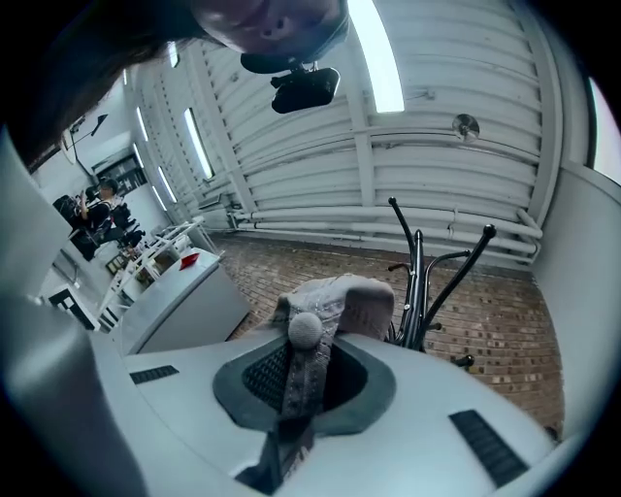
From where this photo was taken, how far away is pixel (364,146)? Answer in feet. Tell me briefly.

The camera is 3.6ft from pixel (364,146).

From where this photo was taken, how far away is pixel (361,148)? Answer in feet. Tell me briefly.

The camera is 3.6ft from pixel (361,148).

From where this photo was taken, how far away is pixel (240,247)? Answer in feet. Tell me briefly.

The camera is 7.0ft from pixel (240,247).

